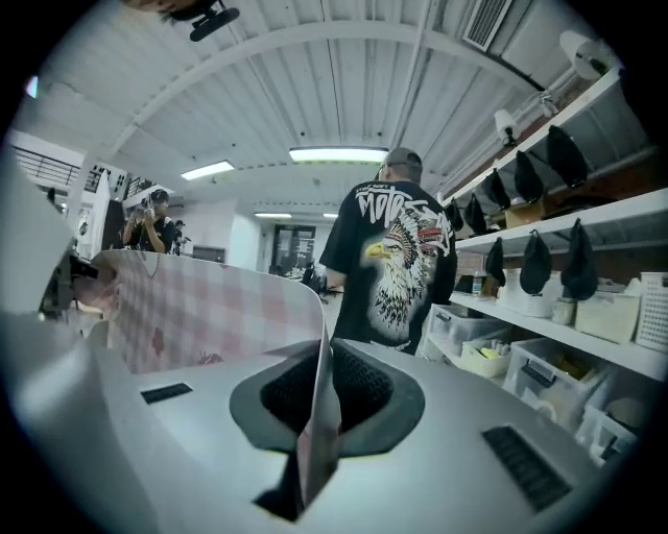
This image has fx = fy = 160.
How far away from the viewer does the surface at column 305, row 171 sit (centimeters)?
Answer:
272.5 centimeters
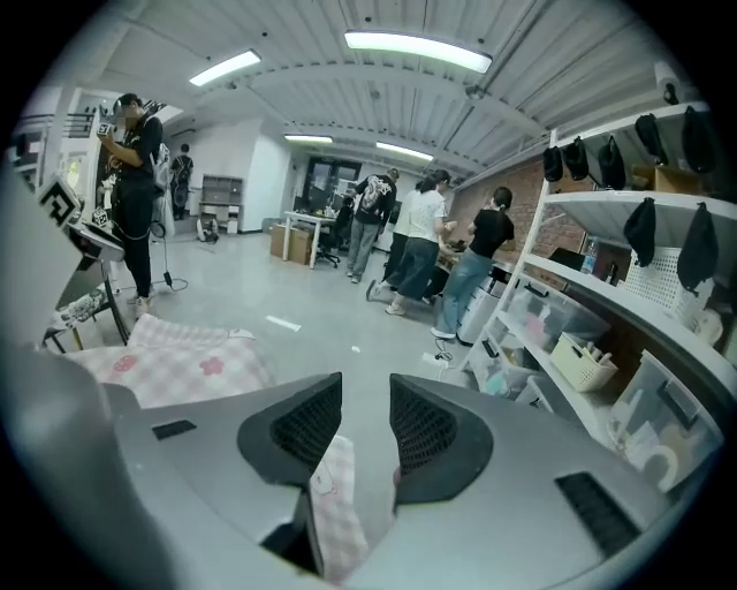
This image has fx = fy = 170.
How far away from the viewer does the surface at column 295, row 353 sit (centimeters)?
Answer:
107.1 centimeters
